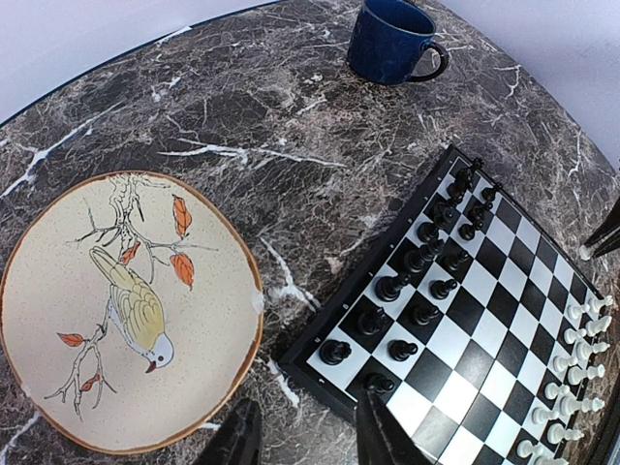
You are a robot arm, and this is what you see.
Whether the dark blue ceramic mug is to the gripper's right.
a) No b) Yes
b

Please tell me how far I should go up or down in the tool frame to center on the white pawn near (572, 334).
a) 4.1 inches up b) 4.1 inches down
b

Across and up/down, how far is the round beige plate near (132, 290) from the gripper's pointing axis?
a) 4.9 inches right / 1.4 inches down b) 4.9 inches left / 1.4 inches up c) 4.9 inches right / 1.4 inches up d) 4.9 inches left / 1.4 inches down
d

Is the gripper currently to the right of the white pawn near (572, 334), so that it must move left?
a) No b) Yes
a

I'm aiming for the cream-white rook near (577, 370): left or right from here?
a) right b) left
a

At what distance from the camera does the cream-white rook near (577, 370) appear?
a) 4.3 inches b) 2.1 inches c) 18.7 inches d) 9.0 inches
d

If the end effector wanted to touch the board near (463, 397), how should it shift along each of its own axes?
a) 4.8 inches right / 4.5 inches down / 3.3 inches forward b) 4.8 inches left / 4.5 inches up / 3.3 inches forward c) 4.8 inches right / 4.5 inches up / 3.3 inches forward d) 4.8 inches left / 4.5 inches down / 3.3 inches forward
a

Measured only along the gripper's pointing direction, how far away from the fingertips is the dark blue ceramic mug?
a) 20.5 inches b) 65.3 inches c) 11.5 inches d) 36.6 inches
c

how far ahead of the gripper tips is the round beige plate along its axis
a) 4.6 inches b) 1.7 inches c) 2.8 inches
a

